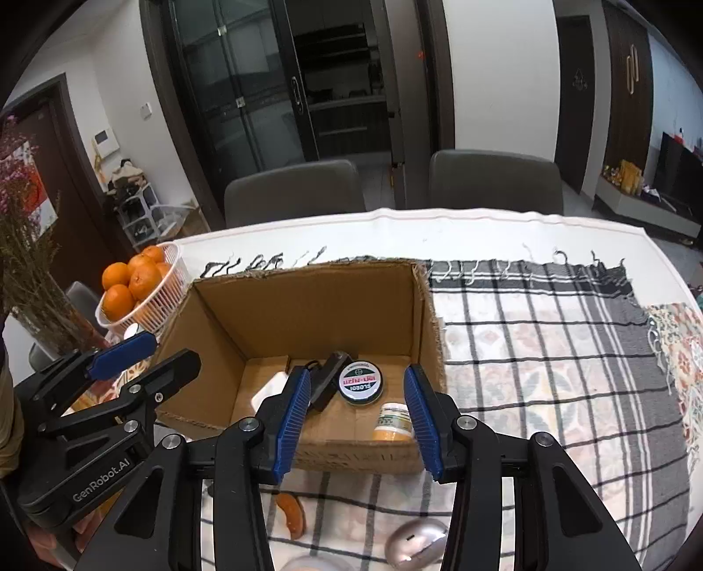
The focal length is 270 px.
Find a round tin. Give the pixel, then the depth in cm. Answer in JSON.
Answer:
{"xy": [361, 382], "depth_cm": 27.5}

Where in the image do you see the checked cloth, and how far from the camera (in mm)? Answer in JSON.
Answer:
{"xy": [549, 352], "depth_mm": 285}

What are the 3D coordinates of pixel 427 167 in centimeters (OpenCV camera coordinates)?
(42.3, -79.8, 142.1)

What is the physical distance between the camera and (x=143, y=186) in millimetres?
1217

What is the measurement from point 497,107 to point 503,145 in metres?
0.21

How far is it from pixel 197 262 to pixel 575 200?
9.758ft

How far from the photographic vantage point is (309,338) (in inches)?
11.84

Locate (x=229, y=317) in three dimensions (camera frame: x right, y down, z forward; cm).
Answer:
(-14.2, 1.7, 28.2)

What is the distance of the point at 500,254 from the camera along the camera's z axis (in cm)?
42.6

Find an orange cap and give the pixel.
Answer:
[393,435]

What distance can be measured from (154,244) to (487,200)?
1828 millimetres

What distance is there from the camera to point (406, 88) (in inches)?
42.72

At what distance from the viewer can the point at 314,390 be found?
28.0 cm

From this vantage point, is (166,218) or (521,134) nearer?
(521,134)

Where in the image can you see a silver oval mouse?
(418,545)

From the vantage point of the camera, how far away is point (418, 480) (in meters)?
0.22

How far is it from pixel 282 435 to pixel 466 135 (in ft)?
4.62

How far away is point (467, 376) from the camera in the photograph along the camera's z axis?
0.954 feet

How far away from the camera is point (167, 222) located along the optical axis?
137.6cm

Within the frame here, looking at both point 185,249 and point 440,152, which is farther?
point 185,249

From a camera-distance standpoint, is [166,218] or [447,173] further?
[166,218]
